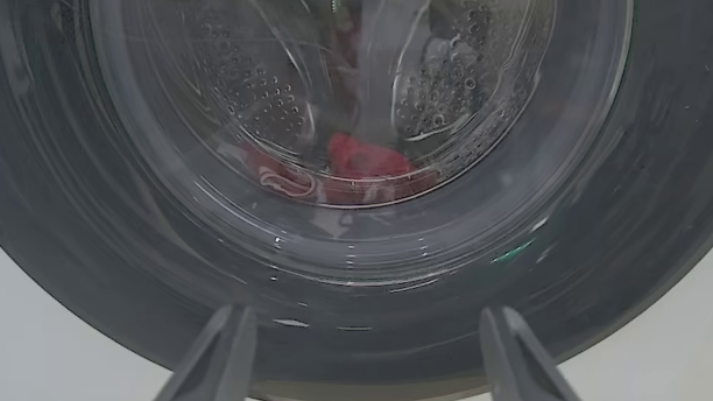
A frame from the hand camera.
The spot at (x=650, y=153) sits 31.5 centimetres from the camera.
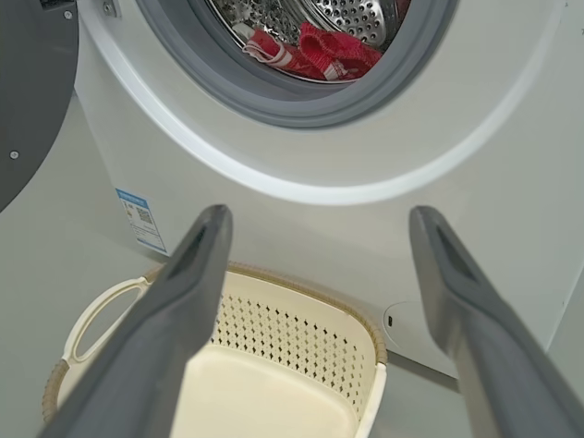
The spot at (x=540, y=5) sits 26.0 centimetres from the camera.
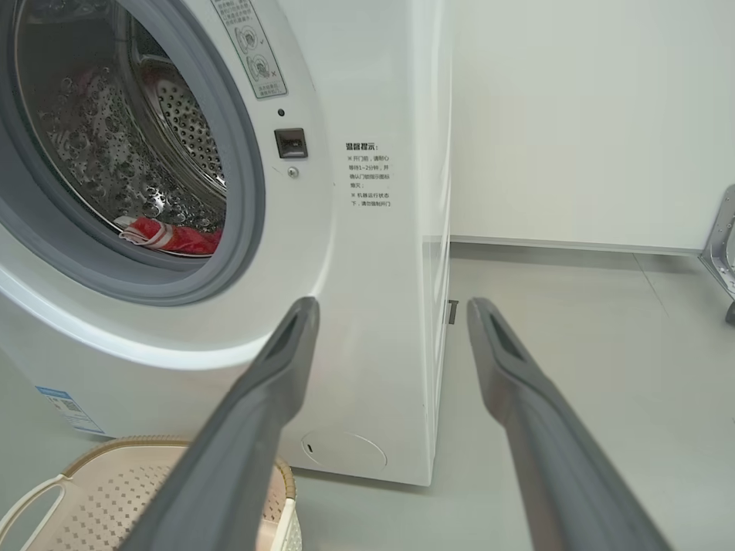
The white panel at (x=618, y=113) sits 66.3 centimetres from the camera.
